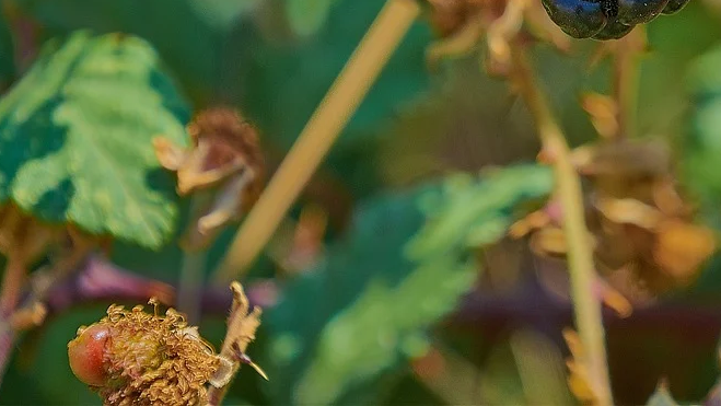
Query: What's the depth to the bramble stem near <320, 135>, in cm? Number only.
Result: 21.5
